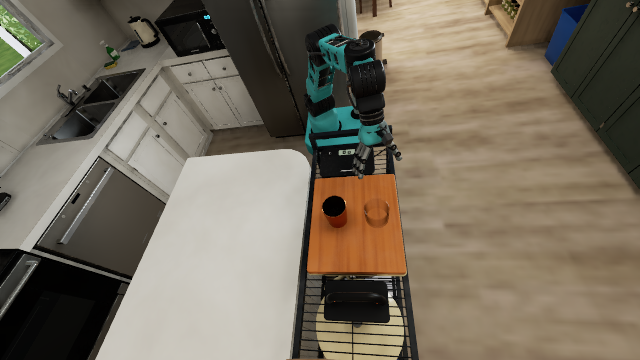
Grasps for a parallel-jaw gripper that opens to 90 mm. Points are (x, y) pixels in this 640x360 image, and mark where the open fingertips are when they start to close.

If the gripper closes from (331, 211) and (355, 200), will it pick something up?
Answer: No

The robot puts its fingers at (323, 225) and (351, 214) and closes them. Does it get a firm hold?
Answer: Yes

